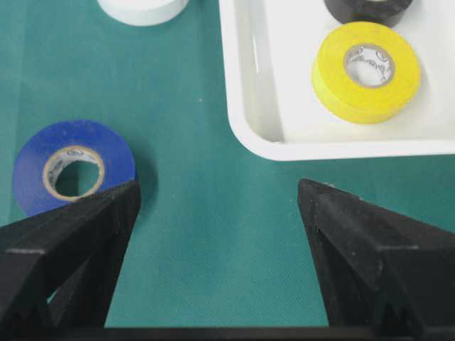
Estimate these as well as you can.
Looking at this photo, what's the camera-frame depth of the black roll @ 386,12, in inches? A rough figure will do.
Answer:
roughly 14 in
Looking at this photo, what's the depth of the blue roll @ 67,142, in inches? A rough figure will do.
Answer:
roughly 12 in
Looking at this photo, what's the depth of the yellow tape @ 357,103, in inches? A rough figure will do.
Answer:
roughly 12 in
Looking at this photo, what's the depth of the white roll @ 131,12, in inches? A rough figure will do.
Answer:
roughly 13 in
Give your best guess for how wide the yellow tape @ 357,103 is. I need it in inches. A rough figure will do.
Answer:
roughly 3 in
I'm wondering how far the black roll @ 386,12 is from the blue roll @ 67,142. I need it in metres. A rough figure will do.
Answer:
roughly 0.25 m
